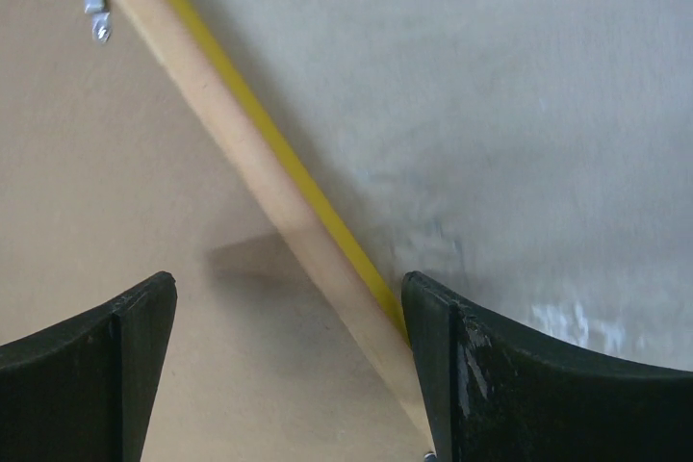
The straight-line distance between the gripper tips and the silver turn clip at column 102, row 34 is 0.119 m.
